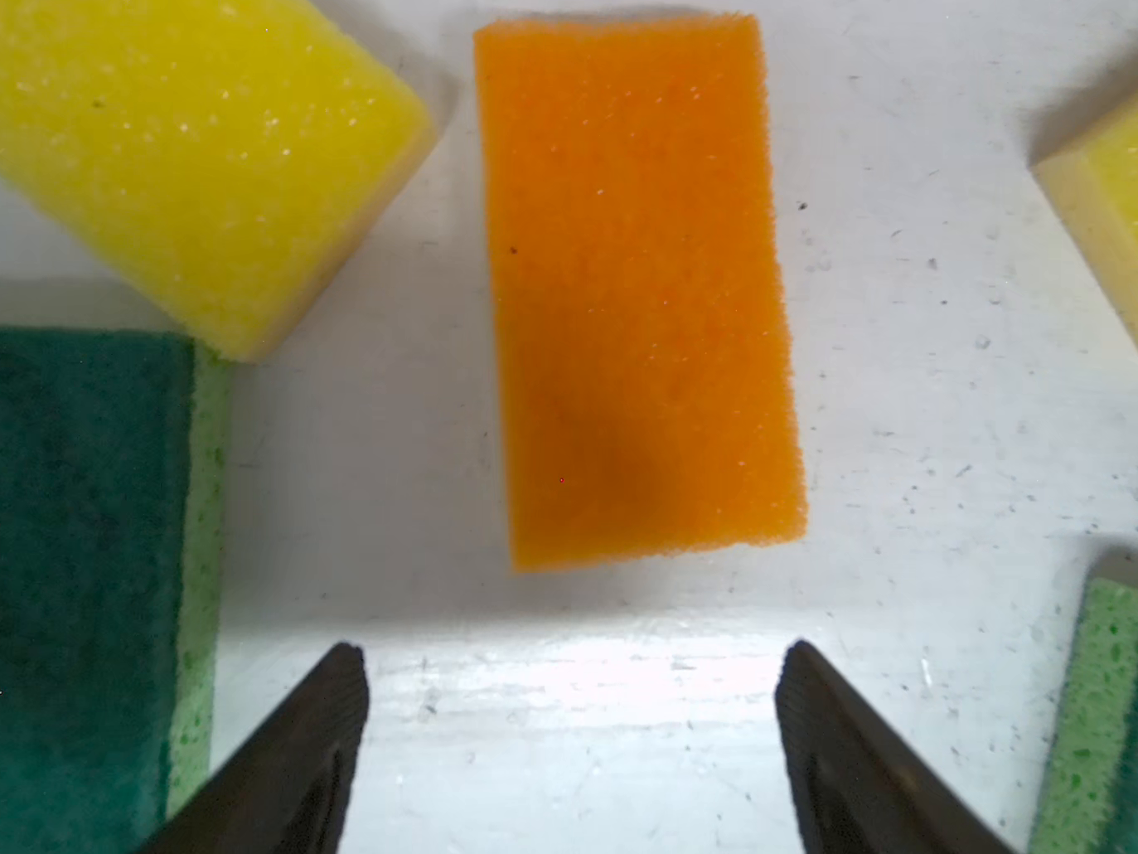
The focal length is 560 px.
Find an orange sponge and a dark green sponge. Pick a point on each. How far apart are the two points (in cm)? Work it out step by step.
Orange sponge: at (640, 321), depth: about 13.0 cm
Dark green sponge: at (10, 590), depth: about 11.3 cm
Difference across the image: about 13.9 cm
Depth difference = 13.0 - 11.3 = 1.7 cm
Total distance = sqrt(difference across the image^2 + depth difference^2) = sqrt(13.9^2 + 1.7^2) = 14.0 cm
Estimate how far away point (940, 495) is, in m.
0.152
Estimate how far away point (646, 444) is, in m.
0.129
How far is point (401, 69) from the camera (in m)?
0.145
